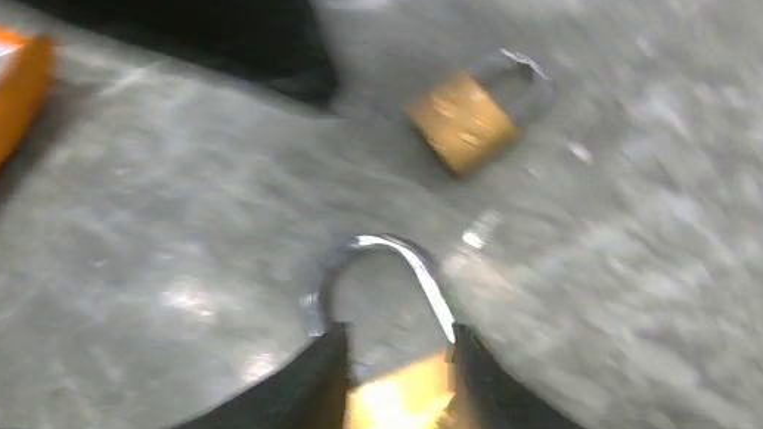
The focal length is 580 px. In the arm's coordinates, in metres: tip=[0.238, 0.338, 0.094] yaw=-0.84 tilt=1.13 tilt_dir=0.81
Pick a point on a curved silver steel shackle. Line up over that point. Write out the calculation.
Curved silver steel shackle: at (356, 245)
Spot straight below the gripper: (443, 360)
Gap right in the image ≈ -0.038 m
Gap up in the image ≈ 0.049 m
Image right, in the arm's axes = (cos(yaw), sin(yaw)) = (cos(-0.84), sin(-0.84)) = (0.667, -0.745)
Image up, in the arm's axes = (-sin(yaw), cos(yaw)) = (0.745, 0.667)
Move = gap right * image right + gap up * image up = -0.038 * (0.667, -0.745) + 0.049 * (0.745, 0.667) = (0.011, 0.061) m
Goal = tip + move = (0.238, 0.338) + (0.011, 0.061) = (0.249, 0.399) m
Length of the move = sqrt(0.011^2 + 0.061^2) = 0.062 m
Already lined up (within 0.02 m)? 0.062 >= 0.02, so no
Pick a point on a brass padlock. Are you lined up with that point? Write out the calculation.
Brass padlock: at (458, 117)
Spot straight below the gripper: (443, 360)
Gap right in the image ≈ 0.007 m
Gap up in the image ≈ 0.098 m
Image right, in the arm's axes = (cos(yaw), sin(yaw)) = (cos(-0.84), sin(-0.84)) = (0.667, -0.745)
Image up, in the arm's axes = (-sin(yaw), cos(yaw)) = (0.745, 0.667)
Move = gap right * image right + gap up * image up = 0.007 * (0.667, -0.745) + 0.098 * (0.745, 0.667) = (0.078, 0.060) m
Goal = tip + move = (0.238, 0.338) + (0.078, 0.060) = (0.316, 0.398) m
Length of the move = sqrt(0.078^2 + 0.060^2) = 0.098 m
Lined up (within 0.02 m)? 0.098 >= 0.02, so no
